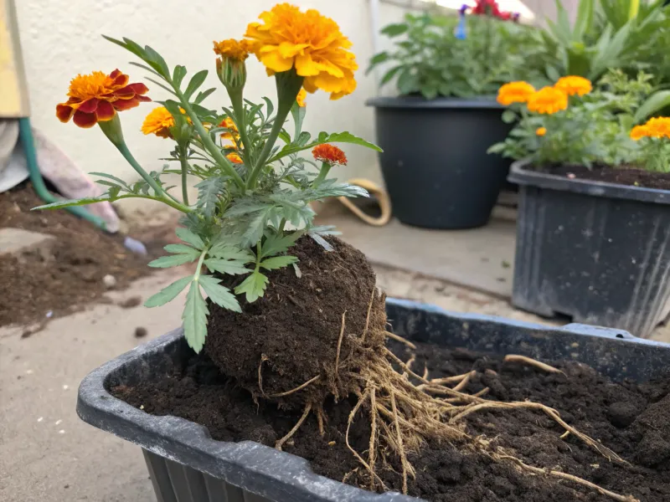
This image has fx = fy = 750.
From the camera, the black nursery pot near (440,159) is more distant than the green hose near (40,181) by 237 mm.
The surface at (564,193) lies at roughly 892 mm from the camera.
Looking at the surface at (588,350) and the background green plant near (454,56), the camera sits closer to the surface at (588,350).
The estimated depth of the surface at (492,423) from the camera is 592 mm.
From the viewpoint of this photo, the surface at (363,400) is 563 mm away.
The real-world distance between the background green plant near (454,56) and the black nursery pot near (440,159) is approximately 174 mm.
